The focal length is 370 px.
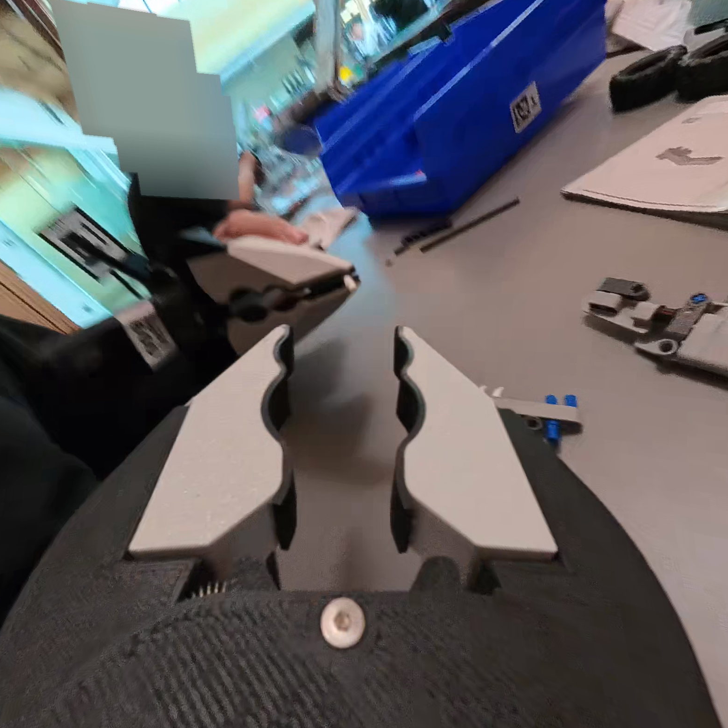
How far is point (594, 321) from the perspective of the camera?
213mm

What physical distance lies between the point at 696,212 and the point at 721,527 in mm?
183

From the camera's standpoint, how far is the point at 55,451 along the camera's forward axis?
0.689ft

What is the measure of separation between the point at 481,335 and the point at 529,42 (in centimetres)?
32.3

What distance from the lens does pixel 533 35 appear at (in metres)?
0.368

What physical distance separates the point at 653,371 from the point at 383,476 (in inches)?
5.44

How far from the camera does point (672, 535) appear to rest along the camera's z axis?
0.438ft

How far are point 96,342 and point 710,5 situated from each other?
2.299 feet

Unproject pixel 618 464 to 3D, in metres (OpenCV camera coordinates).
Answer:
(0.101, 0.040, 0.157)

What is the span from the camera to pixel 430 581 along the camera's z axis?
0.058 meters

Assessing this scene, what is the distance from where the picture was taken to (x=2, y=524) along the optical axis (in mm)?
168

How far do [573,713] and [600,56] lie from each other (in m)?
0.594

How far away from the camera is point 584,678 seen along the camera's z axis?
4.7 centimetres

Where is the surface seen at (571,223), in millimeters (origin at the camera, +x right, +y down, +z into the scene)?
(152, -105, 287)

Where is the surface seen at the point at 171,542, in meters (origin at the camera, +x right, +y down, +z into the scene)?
(-0.033, 0.030, 0.061)

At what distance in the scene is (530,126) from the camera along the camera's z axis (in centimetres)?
41.3

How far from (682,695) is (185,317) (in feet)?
0.811

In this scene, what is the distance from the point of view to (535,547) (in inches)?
2.54
